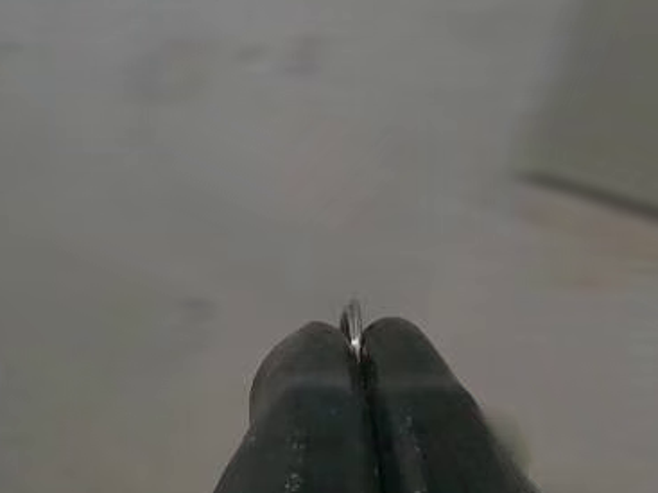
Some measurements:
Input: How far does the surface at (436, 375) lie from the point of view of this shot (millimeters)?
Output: approx. 79 mm
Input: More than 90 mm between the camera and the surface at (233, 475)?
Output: no
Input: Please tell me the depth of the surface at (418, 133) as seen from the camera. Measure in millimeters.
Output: approx. 418 mm
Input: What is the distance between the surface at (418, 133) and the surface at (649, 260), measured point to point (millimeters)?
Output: approx. 138 mm
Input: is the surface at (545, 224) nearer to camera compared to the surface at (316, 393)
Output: no
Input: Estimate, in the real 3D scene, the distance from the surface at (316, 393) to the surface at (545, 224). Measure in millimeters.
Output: approx. 340 mm
